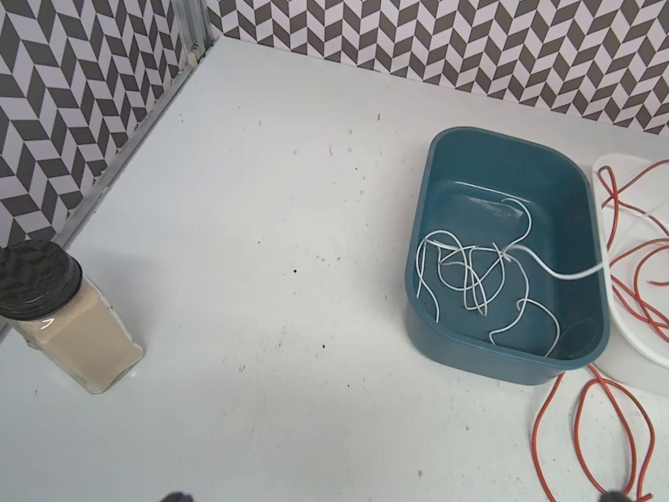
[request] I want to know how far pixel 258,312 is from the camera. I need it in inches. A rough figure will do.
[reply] 15 inches.
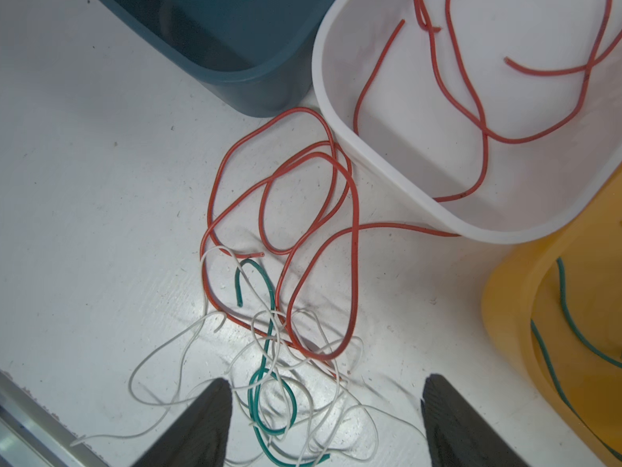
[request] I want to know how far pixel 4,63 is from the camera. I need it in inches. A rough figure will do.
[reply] 10 inches.
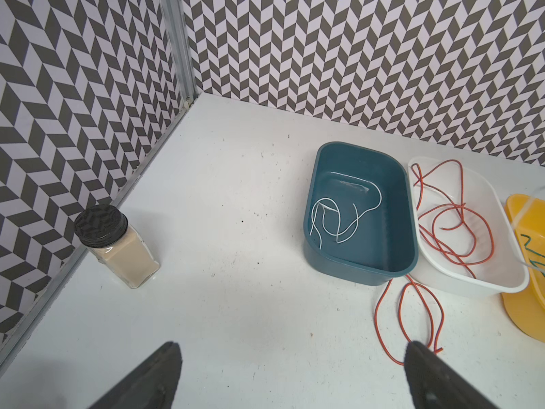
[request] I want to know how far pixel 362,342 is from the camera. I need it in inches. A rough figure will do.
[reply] 12 inches.
